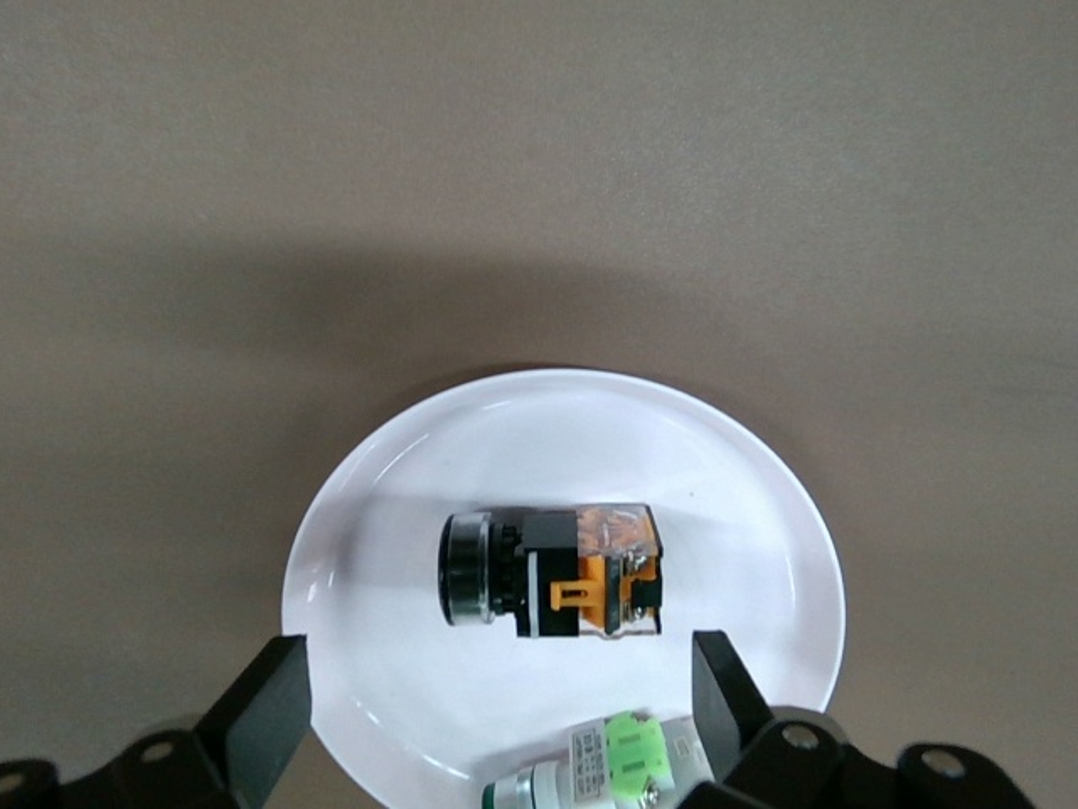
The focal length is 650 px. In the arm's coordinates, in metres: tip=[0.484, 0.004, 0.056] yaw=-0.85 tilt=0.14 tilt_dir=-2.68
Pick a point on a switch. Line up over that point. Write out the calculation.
Switch: pixel (548, 575)
Spot straight below the gripper: (507, 590)
Gap right in the image ~ 0.012 m
Gap up in the image ~ 0.006 m
Image right, in the arm's axes = (cos(yaw), sin(yaw)) = (cos(-0.85), sin(-0.85)) = (0.660, -0.751)
Image up, in the arm's axes = (-sin(yaw), cos(yaw)) = (0.751, 0.660)
Move = gap right * image right + gap up * image up = 0.012 * (0.660, -0.751) + 0.006 * (0.751, 0.660) = (0.012, -0.005) m
Goal = tip + move = (0.484, 0.004) + (0.012, -0.005) = (0.496, -0.001) m
Distance to move = sqrt(0.012**2 + (-0.005)**2) = 0.013 m
Lined up before the move (within 0.02 m)? 0.013 < 0.02, so yes
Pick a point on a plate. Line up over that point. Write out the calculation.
Plate: pixel (379, 540)
Spot straight below the gripper: (507, 590)
Gap right in the image ~ -0.046 m
Gap up in the image ~ 0.001 m
Image right, in the arm's axes = (cos(yaw), sin(yaw)) = (cos(-0.85), sin(-0.85)) = (0.660, -0.751)
Image up, in the arm's axes = (-sin(yaw), cos(yaw)) = (0.751, 0.660)
Move = gap right * image right + gap up * image up = -0.046 * (0.660, -0.751) + 0.001 * (0.751, 0.660) = (-0.030, 0.035) m
Goal = tip + move = (0.484, 0.004) + (-0.030, 0.035) = (0.454, 0.039) m
Distance to move = sqrt((-0.030)**2 + 0.035**2) = 0.046 m
Lined up before the move (within 0.02 m)? 0.046 >= 0.02, so no
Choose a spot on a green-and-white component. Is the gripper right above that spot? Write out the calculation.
Green-and-white component: pixel (615, 764)
Spot straight below the gripper: (507, 590)
Gap right in the image ~ 0.033 m
Gap up in the image ~ -0.074 m
Image right, in the arm's axes = (cos(yaw), sin(yaw)) = (cos(-0.85), sin(-0.85)) = (0.660, -0.751)
Image up, in the arm's axes = (-sin(yaw), cos(yaw)) = (0.751, 0.660)
Move = gap right * image right + gap up * image up = 0.033 * (0.660, -0.751) + (-0.074) * (0.751, 0.660) = (-0.034, -0.074) m
Goal = tip + move = (0.484, 0.004) + (-0.034, -0.074) = (0.450, -0.070) m
Distance to move = sqrt((-0.034)**2 + (-0.074)**2) = 0.081 m
Lined up (within 0.02 m)? 0.081 >= 0.02, so no
